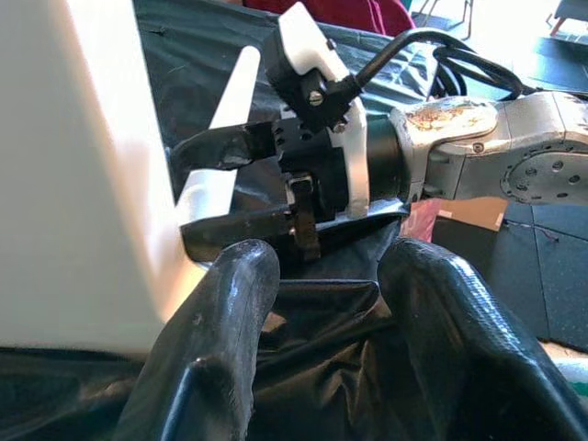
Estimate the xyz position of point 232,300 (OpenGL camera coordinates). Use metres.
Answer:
(-0.012, -0.015, -0.069)

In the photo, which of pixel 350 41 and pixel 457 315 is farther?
pixel 350 41

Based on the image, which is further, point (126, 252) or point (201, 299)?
point (126, 252)

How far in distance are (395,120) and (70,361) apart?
0.708 ft

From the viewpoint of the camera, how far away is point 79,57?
0.318ft

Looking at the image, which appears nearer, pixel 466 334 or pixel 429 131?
pixel 466 334

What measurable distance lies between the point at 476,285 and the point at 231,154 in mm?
193

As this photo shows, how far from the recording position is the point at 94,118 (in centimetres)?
10.8

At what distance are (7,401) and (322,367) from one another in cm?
15.5

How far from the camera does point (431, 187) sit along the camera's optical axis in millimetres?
220

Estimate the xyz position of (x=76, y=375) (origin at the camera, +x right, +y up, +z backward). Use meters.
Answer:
(-0.112, -0.078, -0.184)

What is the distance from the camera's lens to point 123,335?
19.4 cm

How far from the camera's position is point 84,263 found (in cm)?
15.5

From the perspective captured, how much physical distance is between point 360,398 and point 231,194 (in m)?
0.15

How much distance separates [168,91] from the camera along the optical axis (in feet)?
1.17

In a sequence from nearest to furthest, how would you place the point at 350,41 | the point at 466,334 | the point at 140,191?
1. the point at 466,334
2. the point at 140,191
3. the point at 350,41

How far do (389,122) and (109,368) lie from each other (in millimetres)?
201

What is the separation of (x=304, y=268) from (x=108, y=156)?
0.14 m

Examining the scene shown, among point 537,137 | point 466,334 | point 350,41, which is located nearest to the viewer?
point 466,334

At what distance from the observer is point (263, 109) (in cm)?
34.9

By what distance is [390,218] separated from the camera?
27.0 centimetres

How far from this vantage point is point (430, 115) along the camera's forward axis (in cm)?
20.6

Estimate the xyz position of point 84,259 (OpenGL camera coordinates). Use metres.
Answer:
(-0.089, -0.017, -0.153)
